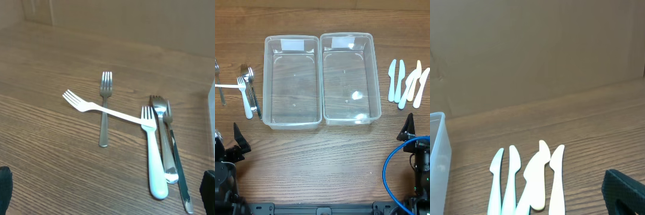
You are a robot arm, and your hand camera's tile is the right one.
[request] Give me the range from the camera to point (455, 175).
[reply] 36.3 cm
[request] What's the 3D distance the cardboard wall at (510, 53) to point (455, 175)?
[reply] 36.7 cm
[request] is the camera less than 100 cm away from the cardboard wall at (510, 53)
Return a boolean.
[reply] true
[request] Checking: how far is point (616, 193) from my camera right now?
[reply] 9.0 cm
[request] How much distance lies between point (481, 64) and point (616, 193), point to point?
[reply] 53.5 cm
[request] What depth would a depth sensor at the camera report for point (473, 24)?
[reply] 50.8 cm
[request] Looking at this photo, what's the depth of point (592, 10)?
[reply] 58.4 cm
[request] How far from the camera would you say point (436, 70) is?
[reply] 52.7 cm
